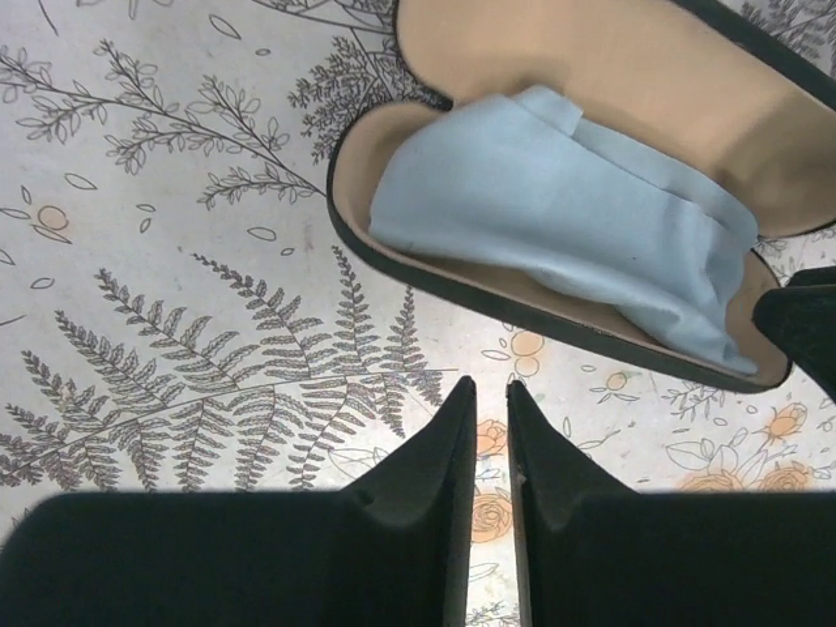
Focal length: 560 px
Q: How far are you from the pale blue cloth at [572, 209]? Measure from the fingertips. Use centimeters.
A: 6.3 cm
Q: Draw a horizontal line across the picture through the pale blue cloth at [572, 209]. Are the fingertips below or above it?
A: below
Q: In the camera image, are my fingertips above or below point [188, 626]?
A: above
